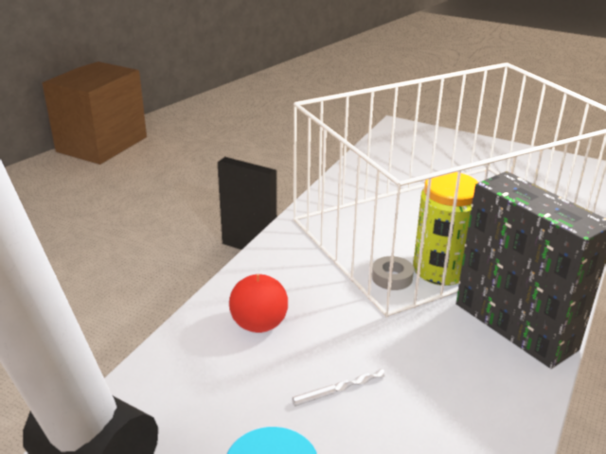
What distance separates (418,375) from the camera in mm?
870

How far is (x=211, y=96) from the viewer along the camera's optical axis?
146.99 inches

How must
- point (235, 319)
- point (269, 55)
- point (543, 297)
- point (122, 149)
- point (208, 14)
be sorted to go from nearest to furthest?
point (543, 297) → point (235, 319) → point (122, 149) → point (208, 14) → point (269, 55)

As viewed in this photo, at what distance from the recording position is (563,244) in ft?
2.638

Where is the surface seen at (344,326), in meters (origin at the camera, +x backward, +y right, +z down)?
(-0.948, 0.056, 0.135)

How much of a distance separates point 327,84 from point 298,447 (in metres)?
3.465

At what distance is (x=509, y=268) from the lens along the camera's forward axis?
884 millimetres

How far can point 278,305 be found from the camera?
902mm

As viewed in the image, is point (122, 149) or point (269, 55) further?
point (269, 55)

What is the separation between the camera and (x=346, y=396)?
83.9 cm

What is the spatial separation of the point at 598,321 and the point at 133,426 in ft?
6.244

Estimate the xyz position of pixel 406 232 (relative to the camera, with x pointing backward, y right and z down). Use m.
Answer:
(-1.151, 0.171, 0.009)

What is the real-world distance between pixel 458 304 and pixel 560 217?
0.221 m

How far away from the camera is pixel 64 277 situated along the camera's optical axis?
2354mm

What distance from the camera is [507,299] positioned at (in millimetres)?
905

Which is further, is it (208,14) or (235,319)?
(208,14)

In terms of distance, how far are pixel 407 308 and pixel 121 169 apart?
227.2 centimetres
